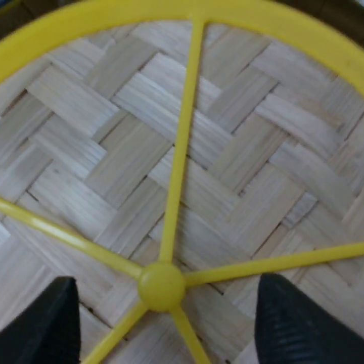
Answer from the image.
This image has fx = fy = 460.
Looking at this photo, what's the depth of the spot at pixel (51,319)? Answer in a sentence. The depth is 9.1 centimetres.
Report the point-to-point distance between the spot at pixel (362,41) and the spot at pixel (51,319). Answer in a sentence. It comes to 15.4 centimetres.
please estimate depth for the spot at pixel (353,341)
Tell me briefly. Around 8.4 centimetres.
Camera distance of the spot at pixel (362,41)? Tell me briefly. 18.1 centimetres or so.
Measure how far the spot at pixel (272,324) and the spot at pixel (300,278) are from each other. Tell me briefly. Looks like 4.1 centimetres.
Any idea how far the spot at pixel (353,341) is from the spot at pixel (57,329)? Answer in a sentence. I'd say 5.8 centimetres.
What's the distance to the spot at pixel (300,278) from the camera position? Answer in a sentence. The spot at pixel (300,278) sits about 14.2 centimetres away.
